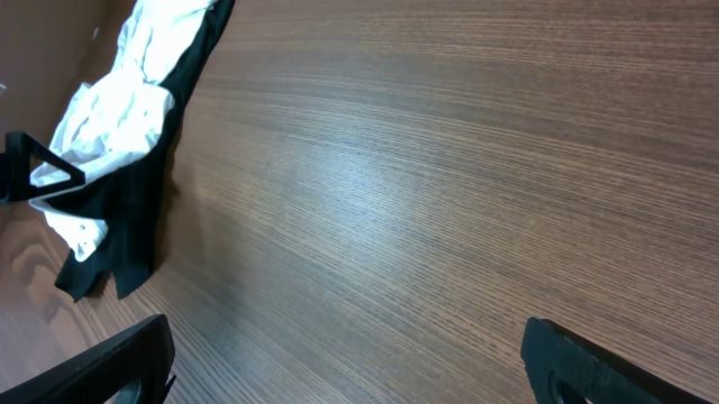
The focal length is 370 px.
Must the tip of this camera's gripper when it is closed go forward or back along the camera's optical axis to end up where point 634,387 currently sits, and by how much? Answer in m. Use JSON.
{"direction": "back", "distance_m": 0.034}

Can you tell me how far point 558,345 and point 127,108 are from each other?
578mm

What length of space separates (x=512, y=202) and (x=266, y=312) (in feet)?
0.759

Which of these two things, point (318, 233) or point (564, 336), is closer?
point (564, 336)

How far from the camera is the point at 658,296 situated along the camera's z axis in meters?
0.201

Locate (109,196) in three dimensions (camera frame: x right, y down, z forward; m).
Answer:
(-0.292, -0.005, 0.429)

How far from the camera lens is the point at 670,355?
19.3 cm

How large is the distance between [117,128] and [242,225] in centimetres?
27.0

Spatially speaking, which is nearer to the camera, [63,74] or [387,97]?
[387,97]

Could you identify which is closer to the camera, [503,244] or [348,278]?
[503,244]

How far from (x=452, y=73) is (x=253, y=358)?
304 millimetres

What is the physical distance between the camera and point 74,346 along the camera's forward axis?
1.576ft

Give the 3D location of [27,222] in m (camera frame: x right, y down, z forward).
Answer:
(-0.605, 0.040, 0.664)

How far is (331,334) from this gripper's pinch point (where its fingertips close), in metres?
0.215

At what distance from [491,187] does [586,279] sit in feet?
0.274

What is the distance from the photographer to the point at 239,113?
432mm

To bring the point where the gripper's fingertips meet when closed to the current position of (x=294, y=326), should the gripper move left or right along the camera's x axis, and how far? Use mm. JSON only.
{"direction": "left", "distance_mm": 52}

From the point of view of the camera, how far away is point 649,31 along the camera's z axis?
237 mm

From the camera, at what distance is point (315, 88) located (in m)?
0.380

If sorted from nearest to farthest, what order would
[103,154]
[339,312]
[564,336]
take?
[564,336] → [339,312] → [103,154]

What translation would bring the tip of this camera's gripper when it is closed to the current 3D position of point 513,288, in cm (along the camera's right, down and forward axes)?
(10.4, 2.3, 14.4)

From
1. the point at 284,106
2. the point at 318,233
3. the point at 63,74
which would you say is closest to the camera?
the point at 318,233

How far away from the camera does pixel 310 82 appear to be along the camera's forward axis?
0.385 metres

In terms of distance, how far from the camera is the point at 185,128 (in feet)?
1.576

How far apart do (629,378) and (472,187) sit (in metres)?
0.215

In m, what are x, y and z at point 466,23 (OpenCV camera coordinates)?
(0.095, -0.152, 0.309)

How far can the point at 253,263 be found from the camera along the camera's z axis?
0.358 meters
